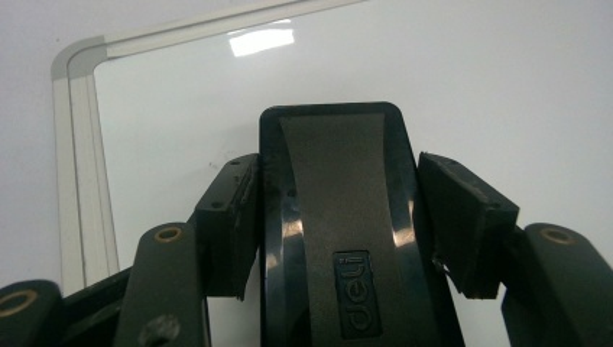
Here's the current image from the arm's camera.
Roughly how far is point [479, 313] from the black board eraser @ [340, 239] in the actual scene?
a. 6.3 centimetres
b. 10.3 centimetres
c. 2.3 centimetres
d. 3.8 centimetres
a.
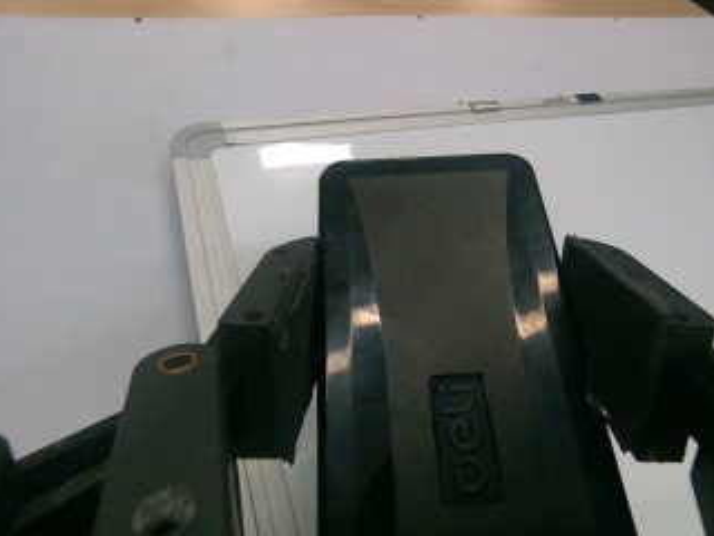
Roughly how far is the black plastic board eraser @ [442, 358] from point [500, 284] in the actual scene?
1.9 centimetres
